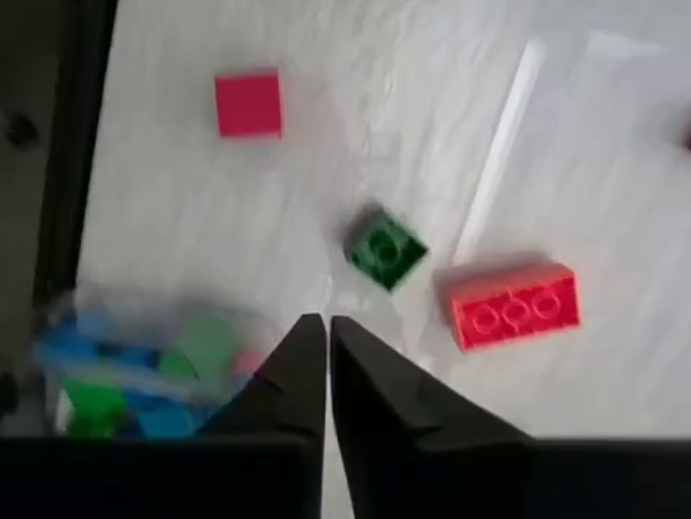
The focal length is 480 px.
Query: For the red long block @ (513, 304) to have a larger x coordinate than the small green block @ (382, 249), which way must the x-axis increase across the image: right or left?
Result: Right.
Query: To drag a cursor across this photo from the red long block @ (513, 304) to the small red block @ (251, 103), which way would you move the mouse, right or left?
Result: Left.
Query: Seen from in front of a backlit sign showing this photo, does the small green block @ (382, 249) appear to the right or left of the small red block @ (251, 103)?
Result: Right.
